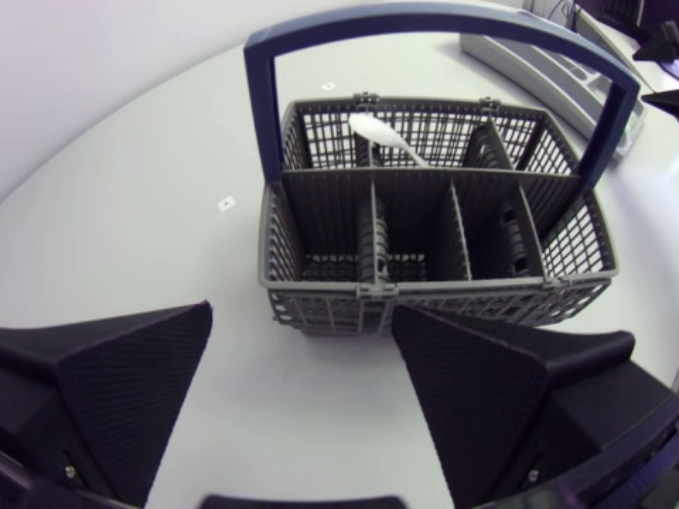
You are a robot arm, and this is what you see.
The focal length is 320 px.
<question>Find the distance between the spot at <525, 217> and the camera. In metres, please. No need to be exact.</question>
<answer>0.18 m</answer>
<question>For this photo, is the spot at <352, 443> or the spot at <439, 341> closer to the camera?</question>
<answer>The spot at <439, 341></answer>
<question>What's the distance from my viewpoint to the white spoon at <385, 137>? In metres, please. No need to be exact.</question>
<answer>0.21 m</answer>
<question>Measure the white spoon at <385, 137> to the spot at <272, 419>, straight line. In metres, please. No need to be exact.</question>
<answer>0.23 m</answer>
<question>I'd like the distance from the camera to the spot at <272, 419>. In metres, please. No need to be exact.</question>
<answer>0.23 m</answer>
<question>Tell me the depth offset from the spot at <548, 185> to the spot at <85, 235>. In metres, please. No need to be exact.</question>
<answer>0.14 m</answer>
